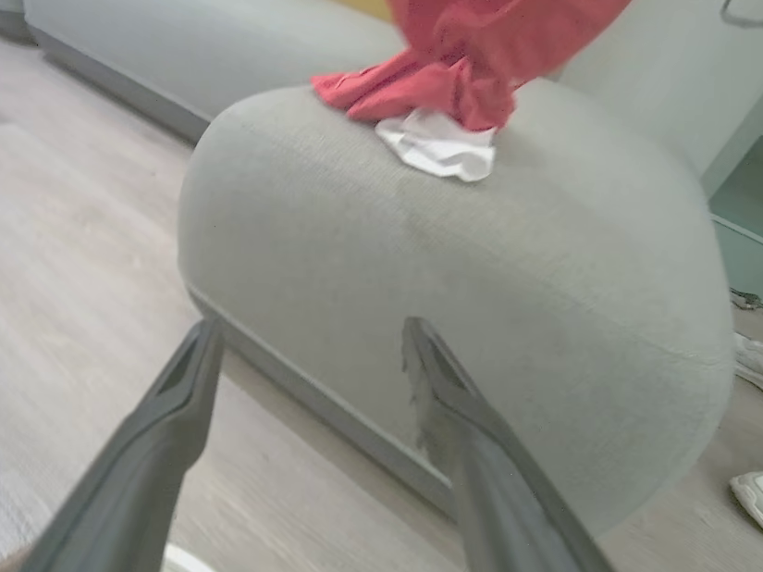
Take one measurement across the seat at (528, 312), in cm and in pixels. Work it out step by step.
True size ≈ 54.7 cm
Endpoints: (228, 107), (710, 437)
Size in pixels = √((710 − 228)² + (437 − 107)²) = 584 px
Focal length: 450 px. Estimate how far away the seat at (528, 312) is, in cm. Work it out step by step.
Distance = focal length × true size / size in pixels = 450 × 54.7 / 584 = 42.1 cm
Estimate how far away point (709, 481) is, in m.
0.710
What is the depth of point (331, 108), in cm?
50.0
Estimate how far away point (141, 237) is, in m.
0.839
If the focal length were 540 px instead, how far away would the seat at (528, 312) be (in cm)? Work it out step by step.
Distance = focal length × true size / size in pixels = 540 × 54.7 / 584 = 50.6 cm
